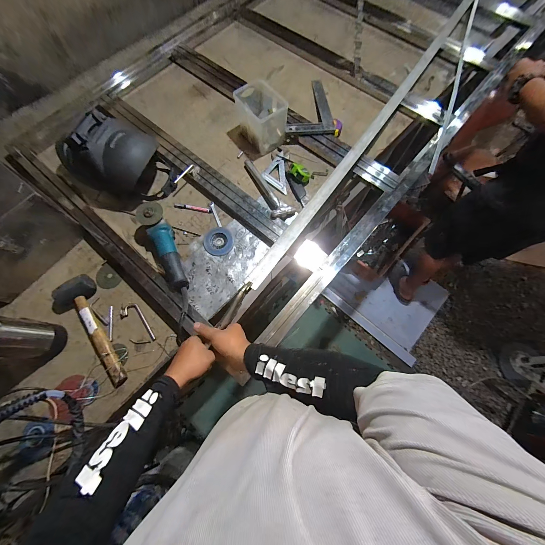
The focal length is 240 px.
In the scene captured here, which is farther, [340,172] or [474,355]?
[474,355]

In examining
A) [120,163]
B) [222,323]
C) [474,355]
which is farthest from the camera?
[474,355]

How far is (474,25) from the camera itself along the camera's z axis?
3.477 feet

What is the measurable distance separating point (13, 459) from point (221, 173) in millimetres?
977

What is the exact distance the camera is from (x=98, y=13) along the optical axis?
1.406 metres

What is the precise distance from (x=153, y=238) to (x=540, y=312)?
2.349 meters

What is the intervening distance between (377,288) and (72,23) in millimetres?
2345

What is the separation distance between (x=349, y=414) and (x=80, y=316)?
75.1 centimetres

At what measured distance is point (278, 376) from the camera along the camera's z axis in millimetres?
417

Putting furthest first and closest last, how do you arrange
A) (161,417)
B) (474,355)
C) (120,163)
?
(474,355) > (120,163) > (161,417)

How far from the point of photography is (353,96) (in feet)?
3.233

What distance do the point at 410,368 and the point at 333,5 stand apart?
185.1 centimetres

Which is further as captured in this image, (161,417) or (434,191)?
(434,191)

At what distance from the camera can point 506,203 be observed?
758 mm

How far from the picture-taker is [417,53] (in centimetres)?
102.4

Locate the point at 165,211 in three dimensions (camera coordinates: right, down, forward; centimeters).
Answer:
(-37.2, -21.3, 84.1)

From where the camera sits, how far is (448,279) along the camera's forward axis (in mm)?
1565

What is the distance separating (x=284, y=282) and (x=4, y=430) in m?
1.186

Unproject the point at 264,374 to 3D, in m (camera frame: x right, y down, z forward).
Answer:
(-0.015, 0.185, 0.440)

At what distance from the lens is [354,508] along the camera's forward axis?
0.526 feet

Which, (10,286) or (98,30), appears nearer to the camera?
(10,286)

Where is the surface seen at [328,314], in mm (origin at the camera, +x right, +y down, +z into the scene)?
(349, 262, 1500)

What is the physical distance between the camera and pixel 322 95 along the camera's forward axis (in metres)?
0.969
